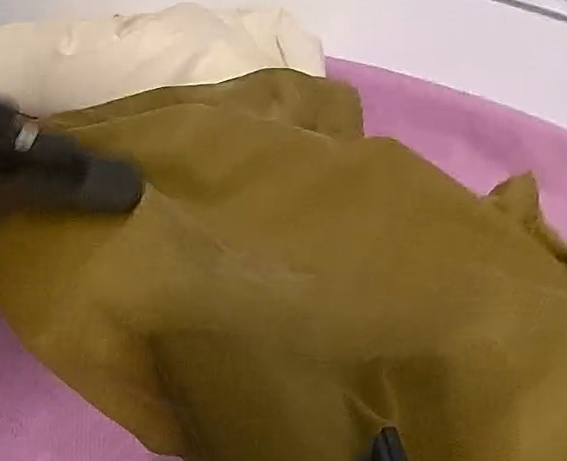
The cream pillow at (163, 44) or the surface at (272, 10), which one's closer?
The cream pillow at (163, 44), by the look of it.

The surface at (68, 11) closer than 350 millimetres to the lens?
No

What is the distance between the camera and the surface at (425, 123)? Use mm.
The surface at (425, 123) sits about 451 millimetres away.

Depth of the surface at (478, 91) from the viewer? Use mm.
It's 447 millimetres away.

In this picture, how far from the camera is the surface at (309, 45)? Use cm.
Maybe 49.0 centimetres.

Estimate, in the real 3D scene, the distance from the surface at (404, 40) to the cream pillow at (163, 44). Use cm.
About 21.4 centimetres.

